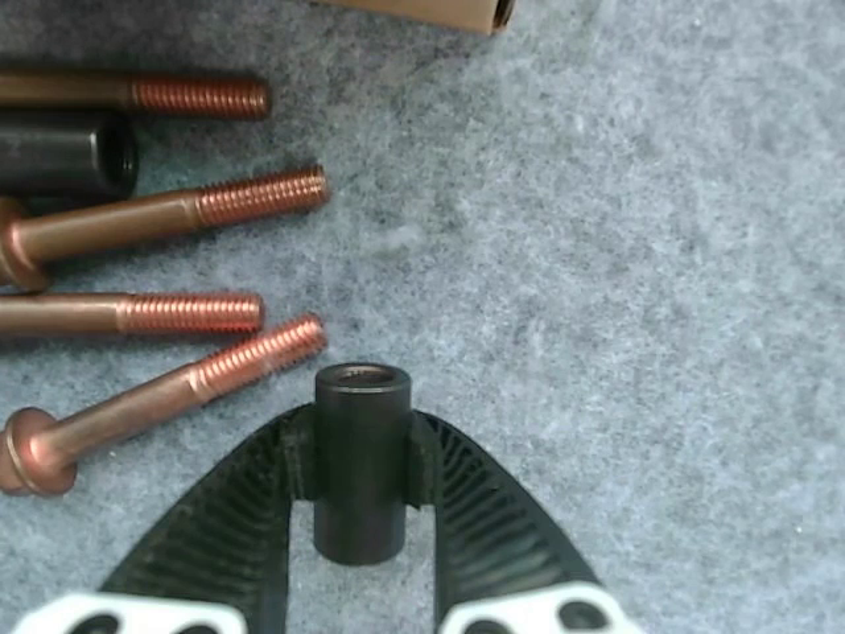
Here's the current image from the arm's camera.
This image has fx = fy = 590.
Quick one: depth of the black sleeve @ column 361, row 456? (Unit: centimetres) 11.2 centimetres
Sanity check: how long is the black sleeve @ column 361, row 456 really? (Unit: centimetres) 3.9 centimetres
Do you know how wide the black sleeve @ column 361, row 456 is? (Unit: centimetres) 1.7 centimetres
